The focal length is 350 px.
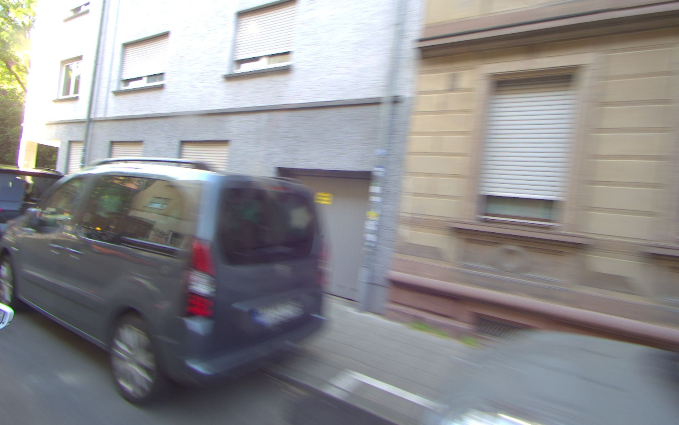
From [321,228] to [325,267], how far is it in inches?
16.6

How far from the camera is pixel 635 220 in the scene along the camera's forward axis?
3.95 meters

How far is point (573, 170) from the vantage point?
4.27 metres

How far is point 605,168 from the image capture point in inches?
162

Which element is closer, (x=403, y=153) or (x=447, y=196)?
(x=447, y=196)

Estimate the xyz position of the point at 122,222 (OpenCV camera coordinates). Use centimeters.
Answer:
(-170, 0, 271)

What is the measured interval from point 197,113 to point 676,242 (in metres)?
8.53

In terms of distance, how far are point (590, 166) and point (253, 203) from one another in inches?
155

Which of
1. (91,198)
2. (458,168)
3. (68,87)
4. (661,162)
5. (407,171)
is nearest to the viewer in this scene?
(91,198)

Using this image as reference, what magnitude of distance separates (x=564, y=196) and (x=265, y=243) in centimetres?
388

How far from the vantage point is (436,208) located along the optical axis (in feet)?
16.7

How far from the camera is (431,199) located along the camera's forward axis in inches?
203

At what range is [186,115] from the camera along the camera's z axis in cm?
833

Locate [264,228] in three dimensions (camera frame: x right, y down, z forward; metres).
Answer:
(-0.61, 0.05, 2.79)

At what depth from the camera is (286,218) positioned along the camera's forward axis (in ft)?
9.96

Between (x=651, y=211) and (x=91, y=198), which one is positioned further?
(x=651, y=211)

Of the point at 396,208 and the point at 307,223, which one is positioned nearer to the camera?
the point at 307,223

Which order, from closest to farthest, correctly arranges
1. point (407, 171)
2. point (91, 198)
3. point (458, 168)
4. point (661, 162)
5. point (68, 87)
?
point (91, 198), point (661, 162), point (458, 168), point (407, 171), point (68, 87)

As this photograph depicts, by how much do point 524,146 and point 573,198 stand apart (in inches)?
36.3

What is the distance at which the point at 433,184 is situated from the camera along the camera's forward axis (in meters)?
5.13

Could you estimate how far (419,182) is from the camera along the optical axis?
5.25 m

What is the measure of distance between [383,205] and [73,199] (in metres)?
3.90

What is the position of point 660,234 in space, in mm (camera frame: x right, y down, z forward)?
(3482, 135, 3802)
